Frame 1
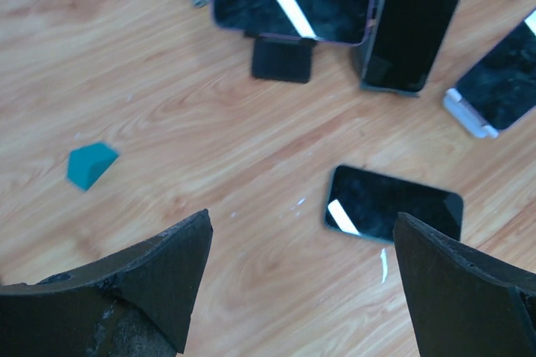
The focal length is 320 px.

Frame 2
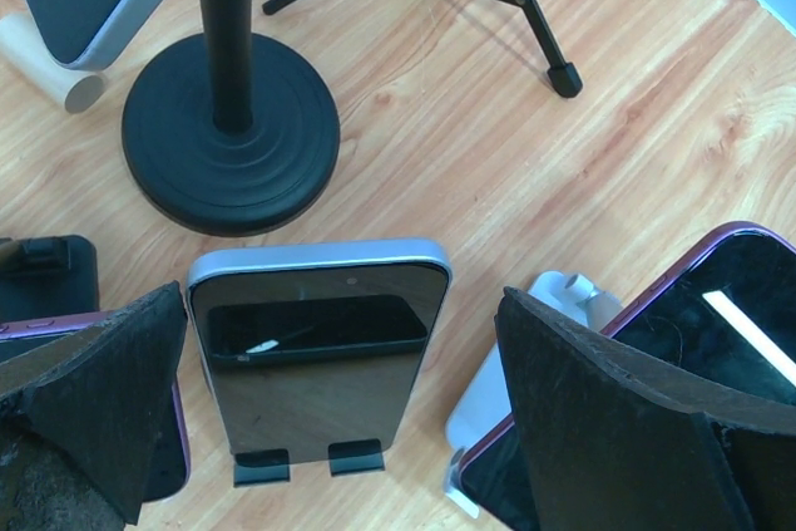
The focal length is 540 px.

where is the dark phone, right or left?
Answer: right
